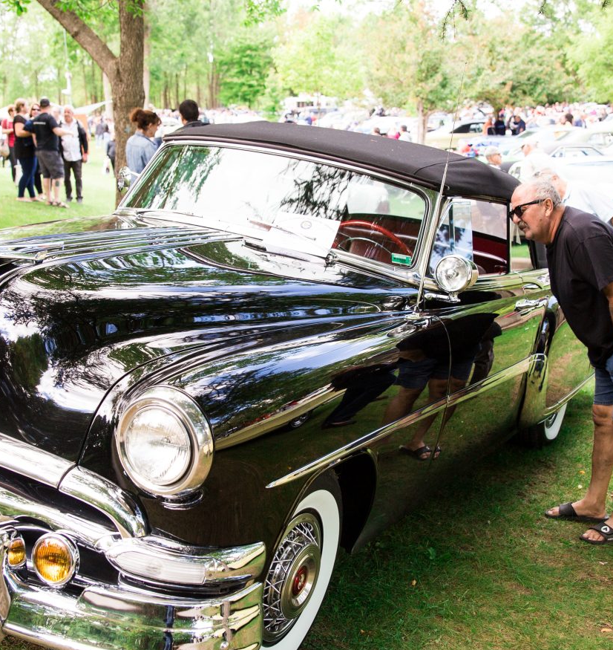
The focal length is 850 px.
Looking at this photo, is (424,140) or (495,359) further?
(424,140)

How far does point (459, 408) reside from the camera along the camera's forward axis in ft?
12.3

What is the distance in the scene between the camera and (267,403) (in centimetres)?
254

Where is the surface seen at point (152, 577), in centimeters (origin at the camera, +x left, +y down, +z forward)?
(42, 69, 233)

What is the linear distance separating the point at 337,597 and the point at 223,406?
143 centimetres

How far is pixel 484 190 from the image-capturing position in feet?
13.7

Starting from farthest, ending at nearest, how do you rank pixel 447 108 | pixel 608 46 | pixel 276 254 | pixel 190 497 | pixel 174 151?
1. pixel 608 46
2. pixel 447 108
3. pixel 174 151
4. pixel 276 254
5. pixel 190 497

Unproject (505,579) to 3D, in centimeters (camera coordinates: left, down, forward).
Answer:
(-89, 114, 381)

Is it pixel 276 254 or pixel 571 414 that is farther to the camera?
pixel 571 414

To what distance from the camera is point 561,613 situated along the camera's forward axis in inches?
141

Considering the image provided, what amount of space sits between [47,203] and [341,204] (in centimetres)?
1161

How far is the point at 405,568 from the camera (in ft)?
12.5

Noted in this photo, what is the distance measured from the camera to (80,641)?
7.56 ft

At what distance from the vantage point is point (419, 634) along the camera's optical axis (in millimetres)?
3302

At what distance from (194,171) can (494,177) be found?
1.52 metres

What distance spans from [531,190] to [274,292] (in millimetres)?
1351

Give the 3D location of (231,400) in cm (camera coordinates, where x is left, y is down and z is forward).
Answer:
(22, 22, 246)

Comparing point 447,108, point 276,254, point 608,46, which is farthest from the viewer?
point 608,46

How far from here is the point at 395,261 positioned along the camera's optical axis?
376cm

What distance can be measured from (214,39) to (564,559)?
4519 centimetres

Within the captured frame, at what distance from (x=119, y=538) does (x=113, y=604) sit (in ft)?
0.57

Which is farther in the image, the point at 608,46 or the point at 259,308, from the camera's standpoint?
the point at 608,46

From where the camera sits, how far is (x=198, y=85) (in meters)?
65.3
